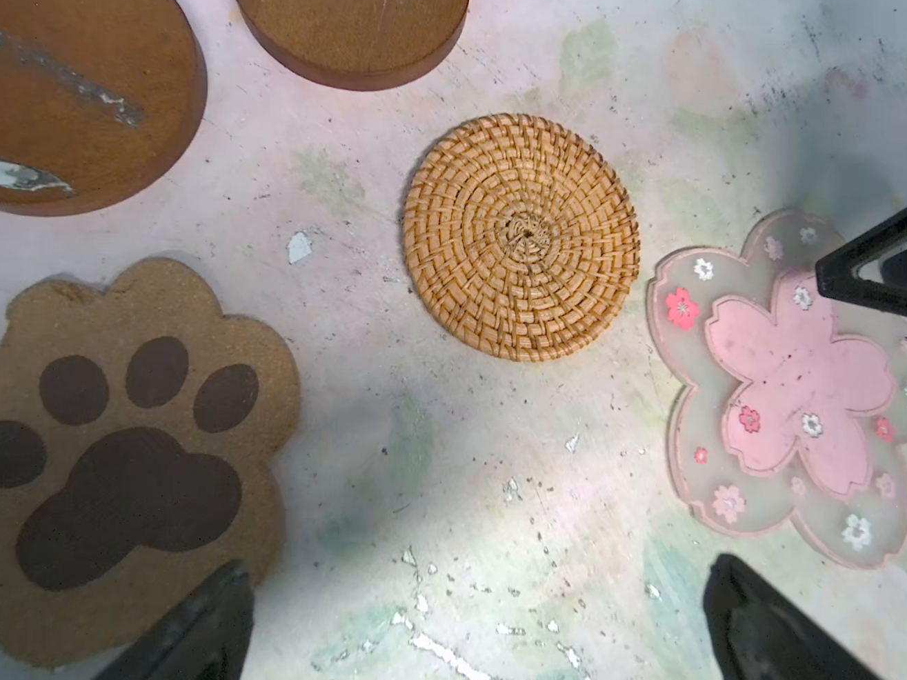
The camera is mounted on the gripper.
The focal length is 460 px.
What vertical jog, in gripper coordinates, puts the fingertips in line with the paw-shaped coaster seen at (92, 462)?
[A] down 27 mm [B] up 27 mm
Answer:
[A] down 27 mm
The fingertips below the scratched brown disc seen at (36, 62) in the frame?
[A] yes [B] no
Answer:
[A] yes
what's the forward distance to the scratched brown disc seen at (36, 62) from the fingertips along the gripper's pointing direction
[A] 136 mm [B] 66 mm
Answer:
[A] 136 mm
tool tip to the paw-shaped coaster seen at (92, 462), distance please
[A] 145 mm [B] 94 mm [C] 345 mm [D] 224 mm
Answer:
[A] 145 mm
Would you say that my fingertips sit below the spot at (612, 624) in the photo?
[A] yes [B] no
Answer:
[B] no
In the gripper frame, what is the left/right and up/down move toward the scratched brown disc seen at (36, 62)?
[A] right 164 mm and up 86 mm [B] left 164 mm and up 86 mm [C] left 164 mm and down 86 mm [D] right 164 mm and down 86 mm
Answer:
[B] left 164 mm and up 86 mm
